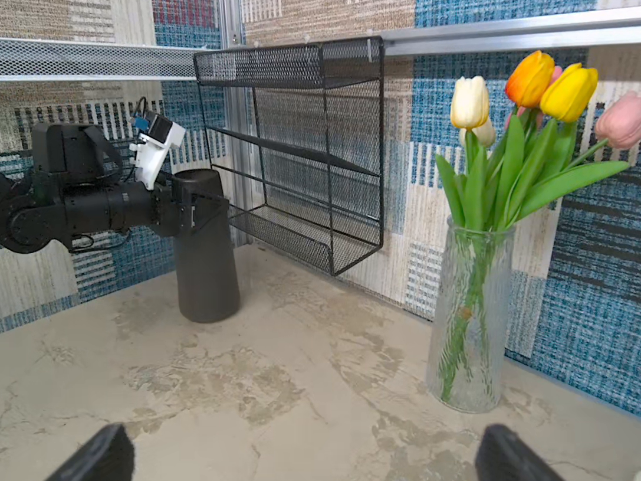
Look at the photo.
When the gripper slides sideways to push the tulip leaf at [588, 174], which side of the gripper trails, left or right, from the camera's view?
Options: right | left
left

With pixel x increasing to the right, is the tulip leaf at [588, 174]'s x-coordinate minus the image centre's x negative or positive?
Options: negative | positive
positive

